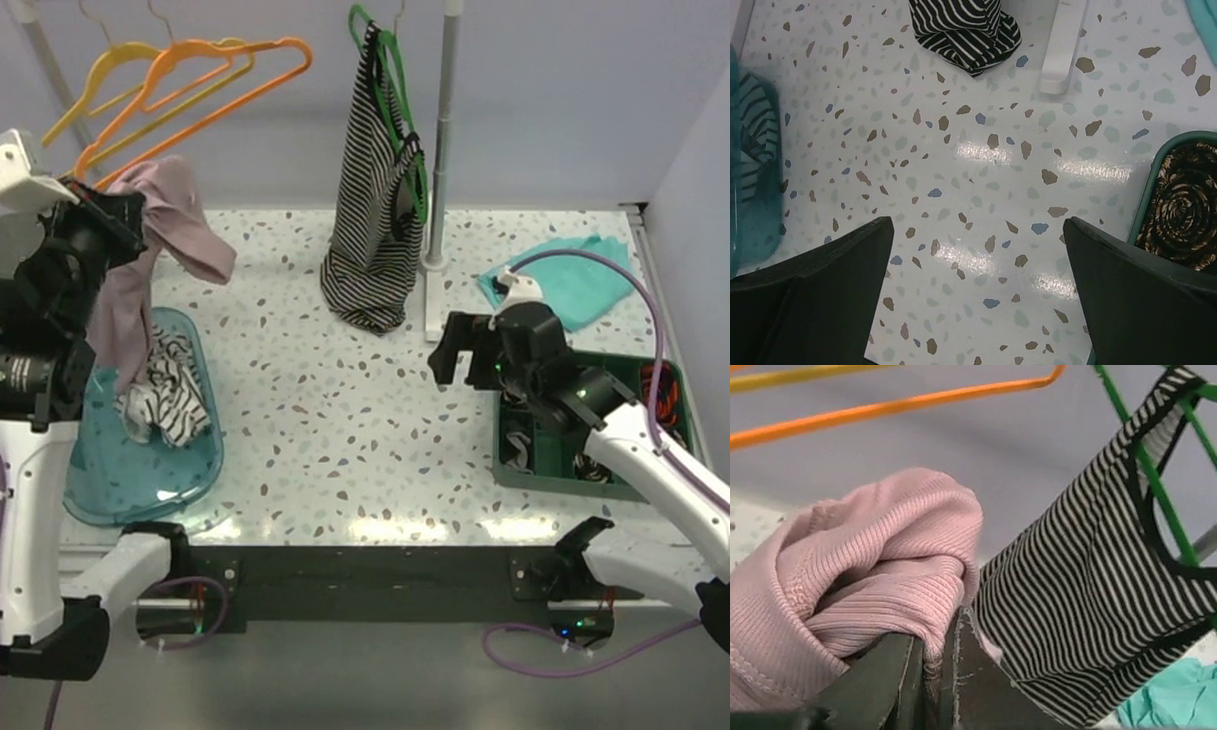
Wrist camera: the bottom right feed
- What's the depth to the spot at pixel (x=931, y=484)?
- 15.9 cm
- camera to the spot at pixel (x=736, y=678) distance pls
- 12.4 cm
- Could you estimate how far the spot at pixel (x=1074, y=457) is from the camera?
- 69.3 cm
